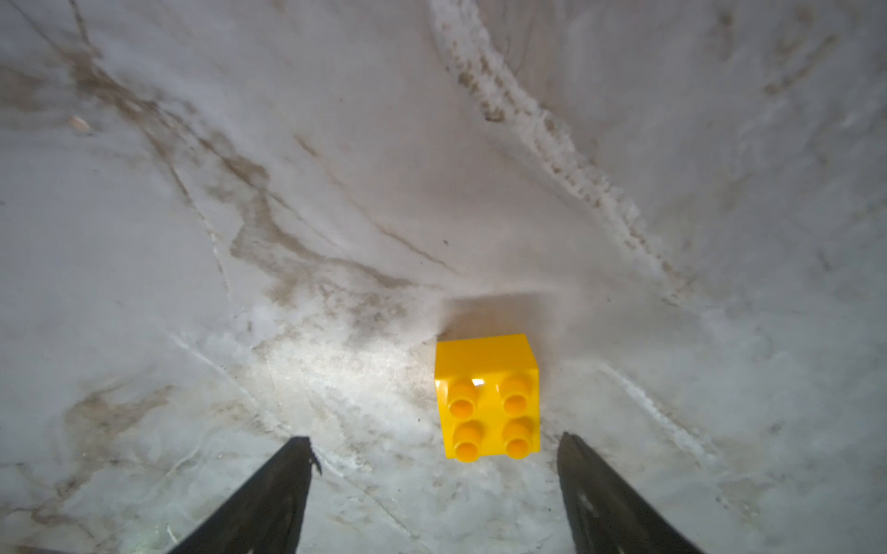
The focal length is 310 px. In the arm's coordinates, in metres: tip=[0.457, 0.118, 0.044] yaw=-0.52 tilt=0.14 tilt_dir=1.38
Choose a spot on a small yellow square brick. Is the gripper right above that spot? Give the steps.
Small yellow square brick: pixel (487, 398)
Spot straight below the gripper: (440, 432)
Error right in the picture ≈ 0.015 m
Error up in the picture ≈ 0.014 m
Picture right, in the arm's axes = (cos(yaw), sin(yaw)) = (cos(-0.52), sin(-0.52)) = (0.868, -0.497)
Picture up, in the arm's axes = (-sin(yaw), cos(yaw)) = (0.497, 0.868)
Move = error right · picture right + error up · picture up = 0.015 · (0.868, -0.497) + 0.014 · (0.497, 0.868) = (0.020, 0.005) m
Target = tip + move = (0.457, 0.118) + (0.020, 0.005) = (0.477, 0.123) m
Length of the move = √(0.020² + 0.005²) = 0.021 m
Lined up (within 0.02 m)? 0.021 ≥ 0.02, so no
